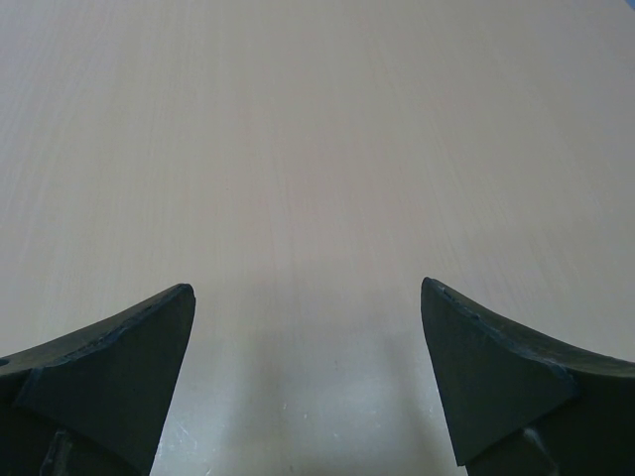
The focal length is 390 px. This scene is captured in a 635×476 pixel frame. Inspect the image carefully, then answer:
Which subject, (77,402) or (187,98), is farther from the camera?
(187,98)

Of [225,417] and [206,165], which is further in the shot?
[206,165]

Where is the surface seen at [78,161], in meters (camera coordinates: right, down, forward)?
(-0.164, -0.054, 0.264)

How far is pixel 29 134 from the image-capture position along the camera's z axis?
28.1 cm

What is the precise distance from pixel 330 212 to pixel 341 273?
0.04 meters

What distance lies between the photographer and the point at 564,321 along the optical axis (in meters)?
0.20

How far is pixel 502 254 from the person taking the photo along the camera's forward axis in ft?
0.70

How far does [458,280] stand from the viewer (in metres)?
0.21

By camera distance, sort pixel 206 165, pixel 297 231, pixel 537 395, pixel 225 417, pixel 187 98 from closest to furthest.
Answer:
pixel 537 395, pixel 225 417, pixel 297 231, pixel 206 165, pixel 187 98

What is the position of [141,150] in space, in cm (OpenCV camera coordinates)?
(-12.2, -6.2, 26.7)

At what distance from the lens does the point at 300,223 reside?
23.0 cm

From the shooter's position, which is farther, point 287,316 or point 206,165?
point 206,165

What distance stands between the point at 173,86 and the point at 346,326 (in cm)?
22.8

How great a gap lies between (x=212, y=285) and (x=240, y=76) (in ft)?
0.57

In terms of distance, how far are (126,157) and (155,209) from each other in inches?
2.10

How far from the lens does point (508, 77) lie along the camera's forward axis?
285 mm

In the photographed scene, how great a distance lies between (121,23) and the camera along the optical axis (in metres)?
0.35

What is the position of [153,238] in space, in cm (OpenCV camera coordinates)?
(-9.8, -0.1, 23.0)

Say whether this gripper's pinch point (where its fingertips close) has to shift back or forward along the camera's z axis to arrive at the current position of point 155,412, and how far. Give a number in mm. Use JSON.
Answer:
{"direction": "back", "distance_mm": 35}

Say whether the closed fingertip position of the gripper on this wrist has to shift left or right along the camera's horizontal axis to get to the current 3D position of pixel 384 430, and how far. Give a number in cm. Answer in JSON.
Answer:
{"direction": "right", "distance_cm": 3.4}

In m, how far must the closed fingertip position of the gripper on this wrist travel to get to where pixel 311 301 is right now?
0.06

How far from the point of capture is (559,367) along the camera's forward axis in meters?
0.07

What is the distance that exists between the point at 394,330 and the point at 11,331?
0.20 m

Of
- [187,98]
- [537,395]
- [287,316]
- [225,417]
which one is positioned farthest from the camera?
[187,98]

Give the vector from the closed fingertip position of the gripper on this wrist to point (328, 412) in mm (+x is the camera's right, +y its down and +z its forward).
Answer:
(9, 59, 30)

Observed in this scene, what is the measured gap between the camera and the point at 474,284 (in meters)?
0.21

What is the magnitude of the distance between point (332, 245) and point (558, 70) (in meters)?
0.22
